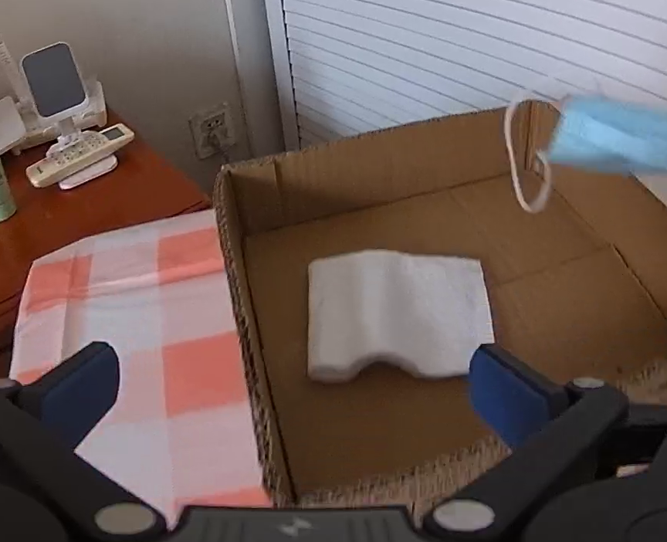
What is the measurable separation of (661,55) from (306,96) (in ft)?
2.16

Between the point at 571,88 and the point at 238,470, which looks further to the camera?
the point at 571,88

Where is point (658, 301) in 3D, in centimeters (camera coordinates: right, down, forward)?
(20.6, 2.4, 32.6)

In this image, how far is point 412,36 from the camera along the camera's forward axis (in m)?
0.71

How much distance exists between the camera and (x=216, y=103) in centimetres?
101.5

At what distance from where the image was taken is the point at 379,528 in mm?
61

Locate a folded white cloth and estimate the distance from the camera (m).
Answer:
(396, 316), 0.327 m

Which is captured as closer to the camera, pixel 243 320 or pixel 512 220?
pixel 243 320

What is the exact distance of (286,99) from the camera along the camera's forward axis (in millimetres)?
1045

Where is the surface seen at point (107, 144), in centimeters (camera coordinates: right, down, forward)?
(-26.5, -14.5, 63.0)

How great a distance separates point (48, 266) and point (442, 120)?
1.085 feet

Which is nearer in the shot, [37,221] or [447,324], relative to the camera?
[447,324]

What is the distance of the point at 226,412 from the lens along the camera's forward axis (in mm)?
328

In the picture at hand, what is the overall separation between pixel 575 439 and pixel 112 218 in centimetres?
55.9

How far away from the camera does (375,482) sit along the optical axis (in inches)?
8.15

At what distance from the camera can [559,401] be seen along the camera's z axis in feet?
0.33

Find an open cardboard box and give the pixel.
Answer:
[649,357]

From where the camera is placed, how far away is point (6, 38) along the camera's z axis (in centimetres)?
70.2

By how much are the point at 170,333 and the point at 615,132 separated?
0.29 m

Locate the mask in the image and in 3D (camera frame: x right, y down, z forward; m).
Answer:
(657, 143), at (0.123, -0.045, 0.189)
